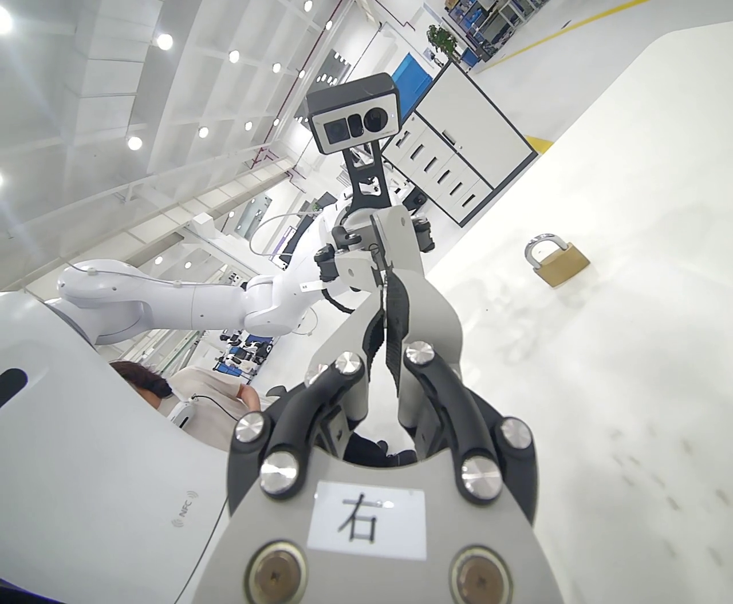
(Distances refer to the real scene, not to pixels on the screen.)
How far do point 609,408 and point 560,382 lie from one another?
44 millimetres

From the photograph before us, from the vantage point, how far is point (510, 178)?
2052 mm

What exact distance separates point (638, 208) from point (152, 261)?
7055 millimetres

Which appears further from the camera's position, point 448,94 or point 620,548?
point 448,94

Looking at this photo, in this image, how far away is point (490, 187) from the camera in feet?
6.895

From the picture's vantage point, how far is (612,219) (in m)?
0.263

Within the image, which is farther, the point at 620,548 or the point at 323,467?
the point at 620,548

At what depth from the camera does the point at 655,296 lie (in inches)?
7.52

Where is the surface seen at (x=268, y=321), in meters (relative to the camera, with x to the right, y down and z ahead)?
(-0.193, 0.062, 0.519)

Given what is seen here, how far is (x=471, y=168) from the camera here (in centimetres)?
204.3

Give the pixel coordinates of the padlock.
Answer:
(558,262)

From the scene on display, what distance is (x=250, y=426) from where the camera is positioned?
84mm

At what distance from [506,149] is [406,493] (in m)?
2.364

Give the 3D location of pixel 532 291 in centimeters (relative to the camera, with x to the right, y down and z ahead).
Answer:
(18.2, 0.3, 30.7)

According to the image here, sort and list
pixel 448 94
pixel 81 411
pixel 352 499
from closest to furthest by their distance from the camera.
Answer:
pixel 352 499 → pixel 81 411 → pixel 448 94

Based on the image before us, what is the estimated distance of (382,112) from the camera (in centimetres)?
21.1

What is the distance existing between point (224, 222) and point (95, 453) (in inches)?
286.60

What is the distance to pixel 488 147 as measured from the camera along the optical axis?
1.951m
